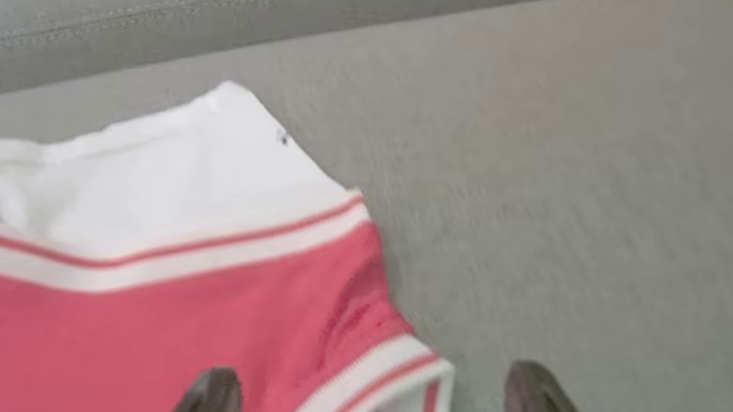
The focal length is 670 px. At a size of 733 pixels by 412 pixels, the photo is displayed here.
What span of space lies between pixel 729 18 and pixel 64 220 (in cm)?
32.7

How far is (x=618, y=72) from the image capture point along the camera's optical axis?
316 mm

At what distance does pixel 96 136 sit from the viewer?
311 mm

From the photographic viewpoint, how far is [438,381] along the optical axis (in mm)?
201

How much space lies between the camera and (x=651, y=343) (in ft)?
0.68

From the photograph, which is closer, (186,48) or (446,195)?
(446,195)

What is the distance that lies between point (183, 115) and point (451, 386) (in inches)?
7.35

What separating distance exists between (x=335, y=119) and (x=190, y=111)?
6.8 cm

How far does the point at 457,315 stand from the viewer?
0.22m

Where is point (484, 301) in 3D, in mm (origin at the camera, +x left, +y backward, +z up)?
(-40, -223, -32)

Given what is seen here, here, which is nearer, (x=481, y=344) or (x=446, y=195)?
(x=481, y=344)

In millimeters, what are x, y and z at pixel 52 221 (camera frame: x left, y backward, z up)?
(122, -261, -6)

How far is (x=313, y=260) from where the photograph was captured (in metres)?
0.23

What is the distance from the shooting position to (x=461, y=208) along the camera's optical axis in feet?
0.84

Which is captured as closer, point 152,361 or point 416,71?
point 152,361

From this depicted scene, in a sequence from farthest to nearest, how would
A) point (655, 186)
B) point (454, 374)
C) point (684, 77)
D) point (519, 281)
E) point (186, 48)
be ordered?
point (186, 48) > point (684, 77) > point (655, 186) > point (519, 281) > point (454, 374)

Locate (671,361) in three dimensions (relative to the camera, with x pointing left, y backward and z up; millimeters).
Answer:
(-95, -202, -48)

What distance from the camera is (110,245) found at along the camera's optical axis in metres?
0.25

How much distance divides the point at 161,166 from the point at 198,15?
0.24 metres

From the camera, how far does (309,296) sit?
0.22 m

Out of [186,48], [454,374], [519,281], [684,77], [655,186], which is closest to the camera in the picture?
[454,374]
